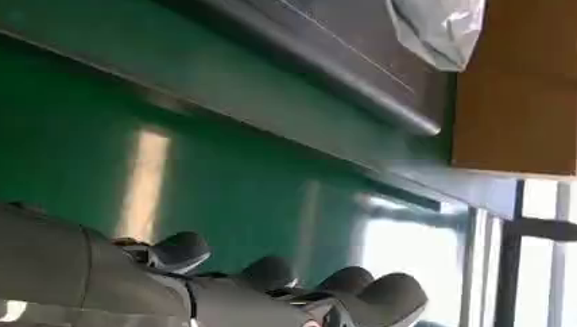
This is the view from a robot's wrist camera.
Query: Calculate the distance from the spot at <2, 14> to the spot at <506, 65>.
[a] 16.4 centimetres
[b] 28.3 centimetres
[c] 48.7 centimetres
[d] 9.5 centimetres
Result: c
Query: Quick one: depth of the spot at <506, 65>?
[a] 57.9 centimetres
[b] 28.1 centimetres
Result: a
Query: which of the spot at <2, 14> and the spot at <570, 41> does the camera see from farther away
[a] the spot at <2, 14>
[b] the spot at <570, 41>
Result: b
